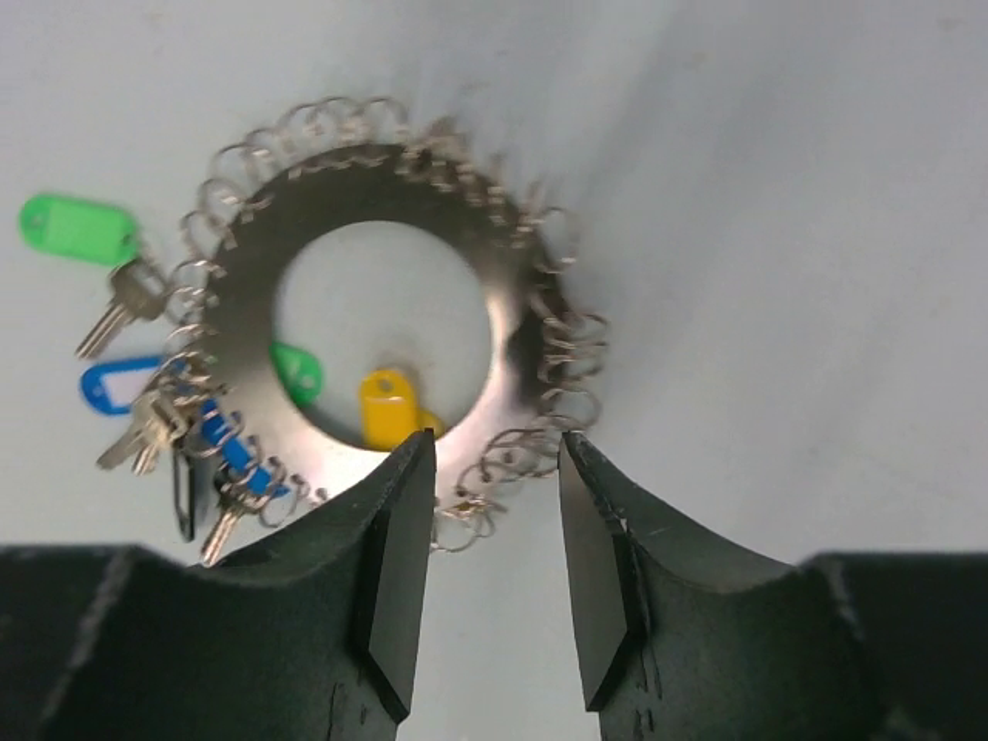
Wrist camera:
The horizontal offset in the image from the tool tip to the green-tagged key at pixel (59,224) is 17cm left.
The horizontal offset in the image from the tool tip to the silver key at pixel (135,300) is 14cm left.
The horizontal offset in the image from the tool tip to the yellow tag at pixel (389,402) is 4cm left.
